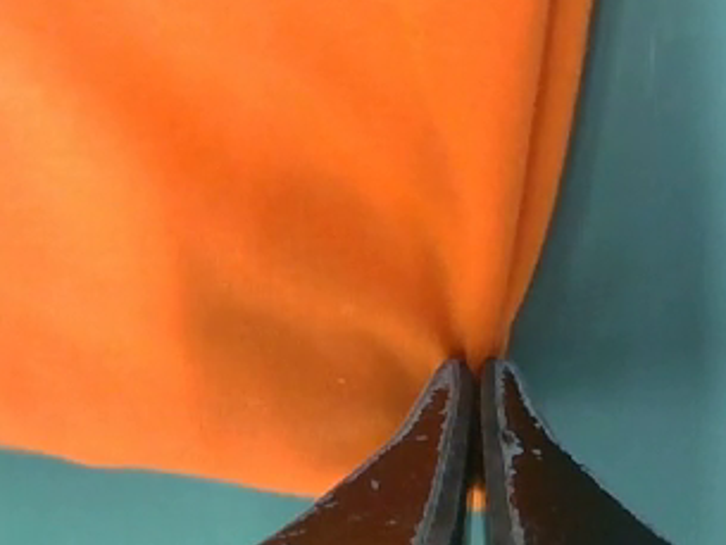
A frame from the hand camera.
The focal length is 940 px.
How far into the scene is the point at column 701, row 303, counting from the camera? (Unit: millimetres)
It's roughly 134 millimetres from the lens.
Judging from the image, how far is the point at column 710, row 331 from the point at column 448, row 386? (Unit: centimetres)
Best guess: 4.1 centimetres.
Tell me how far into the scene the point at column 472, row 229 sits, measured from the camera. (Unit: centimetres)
Looks like 13.3 centimetres.
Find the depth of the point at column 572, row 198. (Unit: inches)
Its depth is about 5.5 inches.
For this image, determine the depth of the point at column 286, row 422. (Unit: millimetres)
About 153 millimetres.
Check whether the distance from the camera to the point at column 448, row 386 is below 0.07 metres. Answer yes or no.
no
